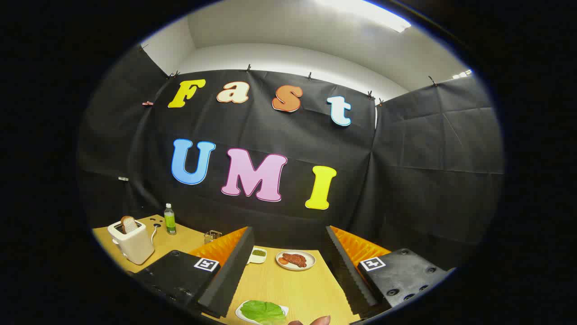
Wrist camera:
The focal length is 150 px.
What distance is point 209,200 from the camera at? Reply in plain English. Measured from the camera, point 209,200 is 30.6 inches away.
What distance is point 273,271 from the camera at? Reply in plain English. Measured from the camera, point 273,271 is 19.4 inches away.
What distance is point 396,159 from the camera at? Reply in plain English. Measured from the camera, point 396,159 is 28.2 inches away.
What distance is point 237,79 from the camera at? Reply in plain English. Measured from the camera, point 237,79 is 35.2 inches away.
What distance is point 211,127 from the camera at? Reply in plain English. Measured from the camera, point 211,127 is 32.6 inches away.
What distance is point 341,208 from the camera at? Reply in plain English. Measured from the camera, point 341,208 is 34.8 inches away.
